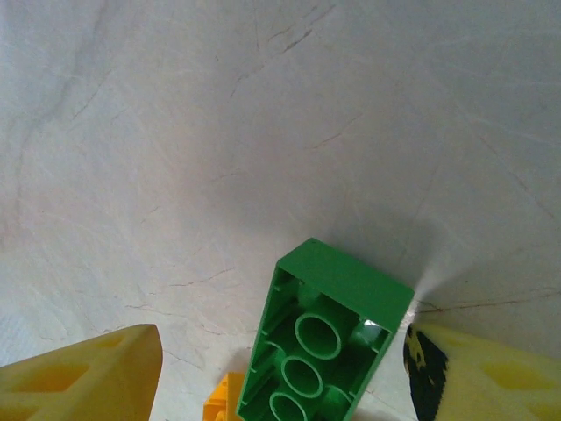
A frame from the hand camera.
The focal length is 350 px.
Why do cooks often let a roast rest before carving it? Resting helps the meat keep more of its juices when it is cut.
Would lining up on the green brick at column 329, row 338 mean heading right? yes
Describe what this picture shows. A green toy brick with its hollow underside showing is on a pale grey surface between two yellow gripper fingers, with part of a yellow-orange piece beside it.
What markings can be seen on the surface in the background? The pale grey surface has thin, dark, irregular lines like veins or cracks.
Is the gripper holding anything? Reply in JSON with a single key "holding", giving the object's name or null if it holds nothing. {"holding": null}
